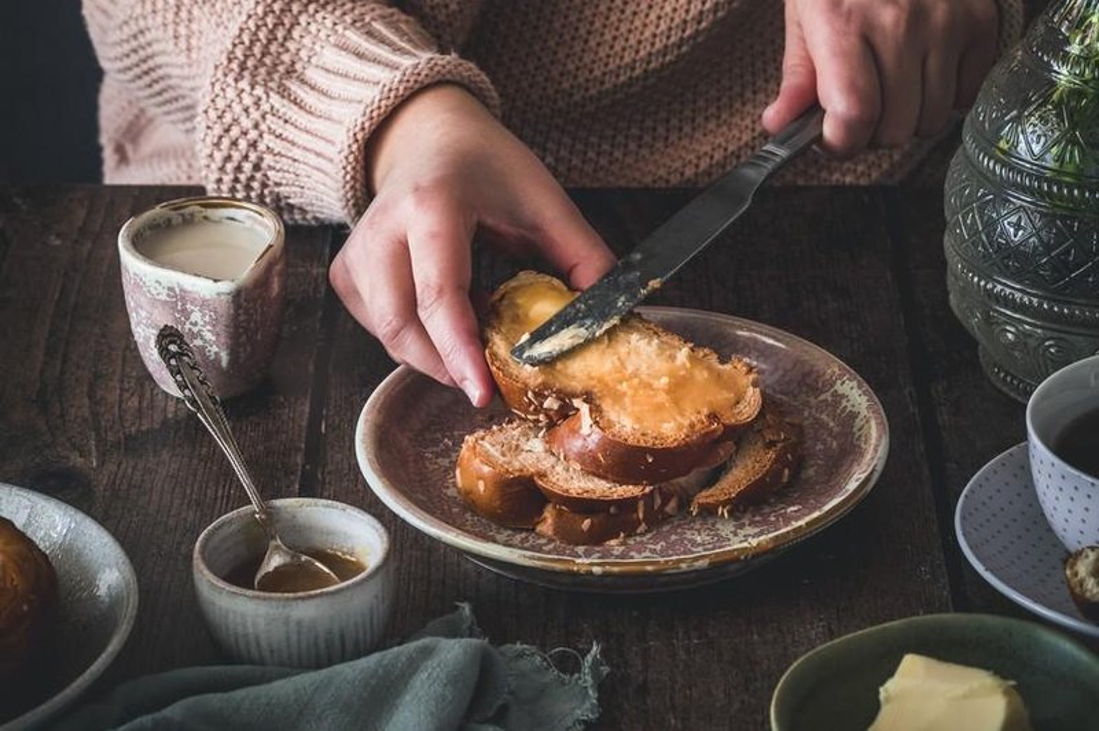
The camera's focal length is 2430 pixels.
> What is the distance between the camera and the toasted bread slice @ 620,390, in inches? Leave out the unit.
38.1
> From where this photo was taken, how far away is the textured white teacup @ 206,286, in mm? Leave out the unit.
1029
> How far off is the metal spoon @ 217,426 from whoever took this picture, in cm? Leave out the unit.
98.1
